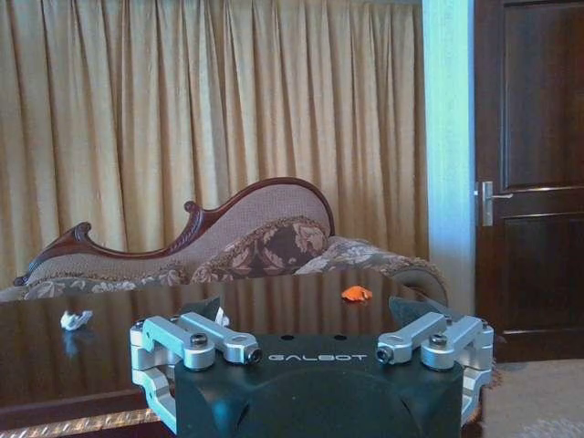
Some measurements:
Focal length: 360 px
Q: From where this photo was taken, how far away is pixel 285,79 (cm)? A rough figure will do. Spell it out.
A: Two hundred fifty-eight centimetres
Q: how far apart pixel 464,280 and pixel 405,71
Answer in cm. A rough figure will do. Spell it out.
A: One hundred sixty-six centimetres
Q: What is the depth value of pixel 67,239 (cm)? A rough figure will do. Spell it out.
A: One hundred eighty-six centimetres
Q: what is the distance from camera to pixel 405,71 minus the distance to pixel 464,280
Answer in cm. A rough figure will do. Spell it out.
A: Sixty-nine centimetres
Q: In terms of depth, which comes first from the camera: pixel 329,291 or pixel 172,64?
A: Pixel 329,291
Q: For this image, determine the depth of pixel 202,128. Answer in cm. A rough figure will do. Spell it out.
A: Two hundred forty-four centimetres
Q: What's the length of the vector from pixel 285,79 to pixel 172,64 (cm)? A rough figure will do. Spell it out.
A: Seventy-eight centimetres
